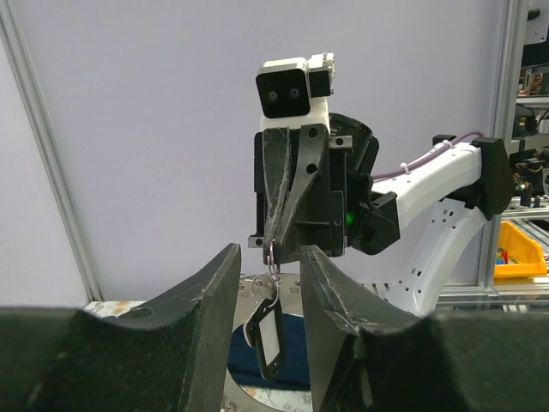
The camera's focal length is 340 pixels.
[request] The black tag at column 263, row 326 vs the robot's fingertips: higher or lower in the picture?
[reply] lower
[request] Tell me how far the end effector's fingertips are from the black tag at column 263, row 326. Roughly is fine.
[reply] 6 centimeters
